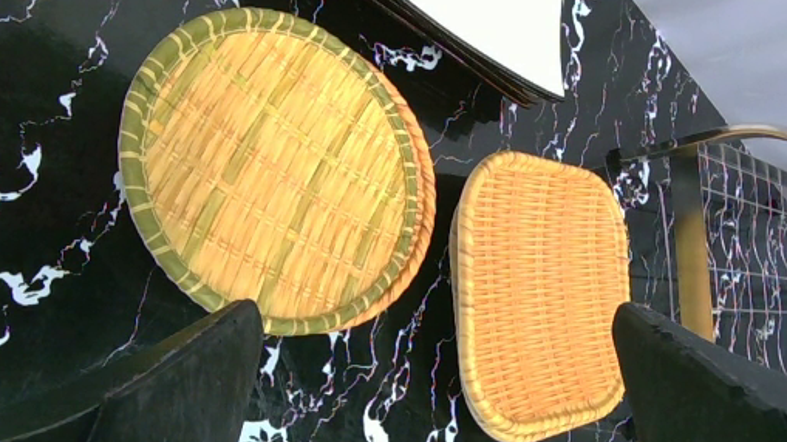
(1) whats closer to the camera the round woven plate @ x=269, y=166 or the rounded-square woven plate @ x=540, y=297
Solution: round woven plate
(2) i wonder if the round woven plate @ x=269, y=166 is wider than 10 cm
(Y/N)
Solution: Y
